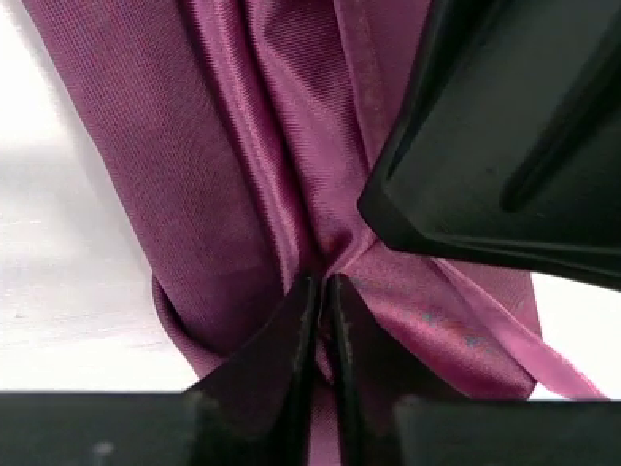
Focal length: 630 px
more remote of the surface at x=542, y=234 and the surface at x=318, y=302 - The surface at x=318, y=302.
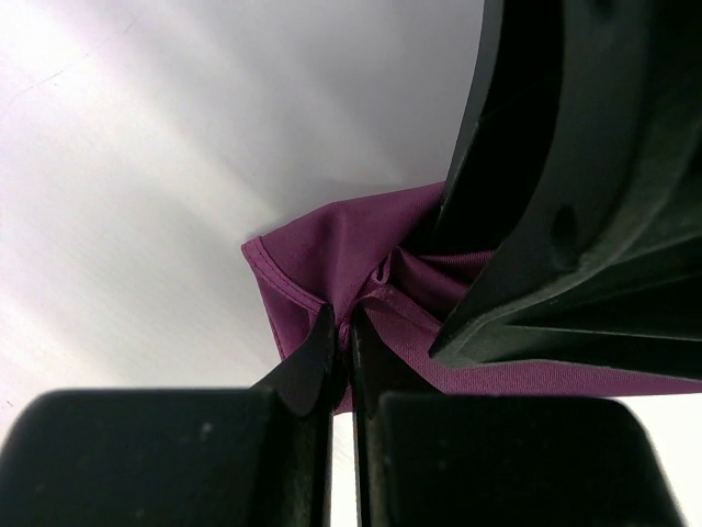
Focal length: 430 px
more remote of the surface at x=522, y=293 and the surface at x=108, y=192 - The surface at x=108, y=192.
